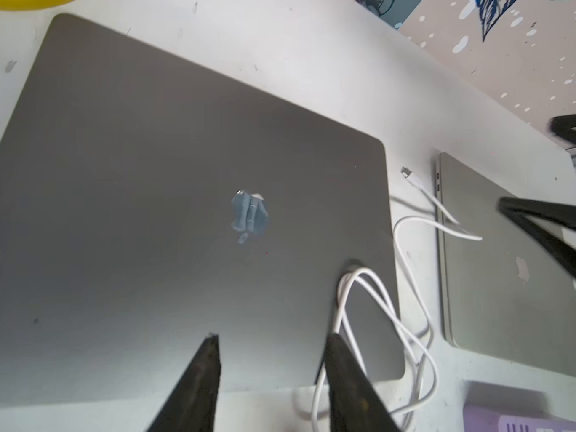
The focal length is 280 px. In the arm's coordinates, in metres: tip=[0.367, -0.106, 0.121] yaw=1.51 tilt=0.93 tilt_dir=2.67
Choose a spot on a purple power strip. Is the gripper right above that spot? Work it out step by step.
Purple power strip: pixel (492, 426)
Where the gripper would land: (195, 326)
Gap right in the image ≈ 0.267 m
Gap up in the image ≈ -0.085 m
Image right, in the arm's axes = (cos(yaw), sin(yaw)) = (cos(1.51), sin(1.51)) = (0.061, 0.998)
Image up, in the arm's axes = (-sin(yaw), cos(yaw)) = (-0.998, 0.061)
Move = gap right × image right + gap up × image up = 0.267 × (0.061, 0.998) + (-0.085) × (-0.998, 0.061) = (0.101, 0.261) m
Target = tip + move = (0.367, -0.106) + (0.101, 0.261) = (0.468, 0.155) m
Distance to move = √(0.101² + 0.261²) = 0.280 m
Lined up (within 0.02 m)? 0.280 ≥ 0.02, so no
